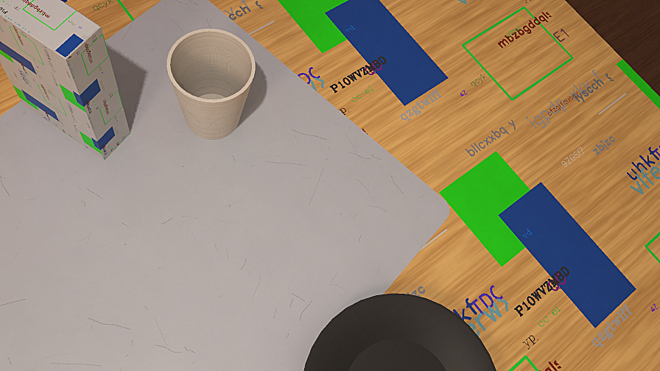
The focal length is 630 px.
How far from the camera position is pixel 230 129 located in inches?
24.08

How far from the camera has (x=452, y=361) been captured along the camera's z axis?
0.566 meters

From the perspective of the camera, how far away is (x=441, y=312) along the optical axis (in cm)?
57.3

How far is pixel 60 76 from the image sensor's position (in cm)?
47.8

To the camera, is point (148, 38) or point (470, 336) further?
point (148, 38)

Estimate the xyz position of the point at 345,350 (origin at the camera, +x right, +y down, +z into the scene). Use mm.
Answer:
(14, 145, 553)

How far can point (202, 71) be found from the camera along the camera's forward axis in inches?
23.79

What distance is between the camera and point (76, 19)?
1.493ft

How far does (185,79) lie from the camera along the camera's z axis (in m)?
0.592

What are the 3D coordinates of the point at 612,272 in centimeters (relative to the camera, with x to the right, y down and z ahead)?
(28.6, 8.8, 63.7)

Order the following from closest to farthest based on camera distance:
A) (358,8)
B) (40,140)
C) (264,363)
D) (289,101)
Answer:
(264,363) < (40,140) < (289,101) < (358,8)

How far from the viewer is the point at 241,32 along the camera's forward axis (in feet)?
2.217

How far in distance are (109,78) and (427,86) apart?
1.106ft

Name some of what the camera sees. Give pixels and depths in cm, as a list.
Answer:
- cup [211,77]: 61.5 cm
- box [62,71]: 46.4 cm

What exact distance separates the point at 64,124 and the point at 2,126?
0.216 feet

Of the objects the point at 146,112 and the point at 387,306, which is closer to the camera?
the point at 387,306

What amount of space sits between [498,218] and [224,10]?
0.366 meters

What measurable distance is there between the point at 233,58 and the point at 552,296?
15.08 inches
